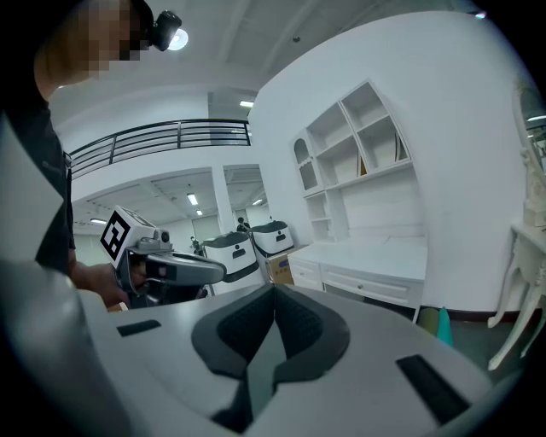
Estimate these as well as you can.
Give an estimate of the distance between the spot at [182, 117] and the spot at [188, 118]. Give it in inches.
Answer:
roughly 6.5 in
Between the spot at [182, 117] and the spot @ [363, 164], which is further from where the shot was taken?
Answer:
The more distant is the spot at [182, 117].
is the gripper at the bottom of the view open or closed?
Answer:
it looks closed or nearly so, with the dark jaws coming together at the tips.
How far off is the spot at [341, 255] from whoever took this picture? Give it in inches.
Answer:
About 33.1 in from the camera.
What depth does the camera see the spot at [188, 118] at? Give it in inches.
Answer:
The depth is 96.4 in.
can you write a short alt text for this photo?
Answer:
a fisheye view past a gripper's dark jaws into a white room with a shelved desk, a balcony railing and a person holding a device on the left.
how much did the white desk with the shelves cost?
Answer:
can't tell from the photo
